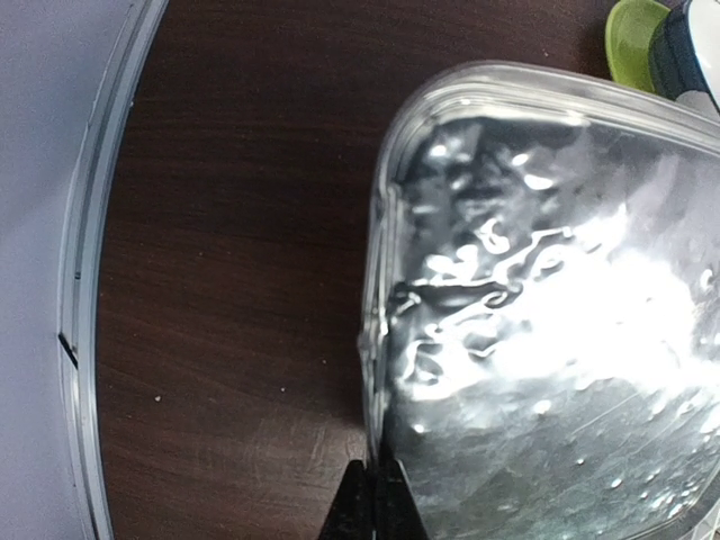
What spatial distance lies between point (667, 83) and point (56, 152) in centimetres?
37.8

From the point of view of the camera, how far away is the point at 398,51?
0.591ft

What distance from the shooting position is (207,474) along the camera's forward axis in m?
0.185

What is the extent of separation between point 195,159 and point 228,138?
0.020m

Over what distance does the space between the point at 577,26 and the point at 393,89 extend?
0.147m

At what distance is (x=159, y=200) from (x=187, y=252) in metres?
0.032

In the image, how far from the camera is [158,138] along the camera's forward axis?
0.561 feet

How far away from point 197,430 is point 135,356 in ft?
0.174

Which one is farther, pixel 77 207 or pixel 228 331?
pixel 77 207

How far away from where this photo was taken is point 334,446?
0.623 feet

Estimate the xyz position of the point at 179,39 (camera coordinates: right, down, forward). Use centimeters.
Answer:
(-10.8, -13.8, 16.7)

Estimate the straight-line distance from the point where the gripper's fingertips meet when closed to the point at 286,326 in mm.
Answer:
105

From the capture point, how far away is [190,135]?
0.173 metres

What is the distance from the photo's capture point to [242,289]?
181 mm

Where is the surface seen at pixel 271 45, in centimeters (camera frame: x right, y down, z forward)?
(-5.3, -12.7, 17.3)

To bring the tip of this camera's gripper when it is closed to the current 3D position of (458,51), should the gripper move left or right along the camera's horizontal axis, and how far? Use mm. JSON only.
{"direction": "right", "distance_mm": 49}

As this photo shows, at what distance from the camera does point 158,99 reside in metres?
0.169

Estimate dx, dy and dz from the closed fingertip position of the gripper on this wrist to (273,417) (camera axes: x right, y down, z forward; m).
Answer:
(-0.051, 0.019, 0.093)

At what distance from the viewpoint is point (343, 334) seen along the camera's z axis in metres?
0.187

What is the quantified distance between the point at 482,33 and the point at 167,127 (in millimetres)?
186

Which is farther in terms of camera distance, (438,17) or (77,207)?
(77,207)

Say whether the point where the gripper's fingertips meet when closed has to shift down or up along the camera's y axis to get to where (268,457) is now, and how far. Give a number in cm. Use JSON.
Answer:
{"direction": "down", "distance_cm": 4.3}

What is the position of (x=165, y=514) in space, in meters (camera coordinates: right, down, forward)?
(-0.128, 0.147, 0.184)

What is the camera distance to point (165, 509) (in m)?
0.183
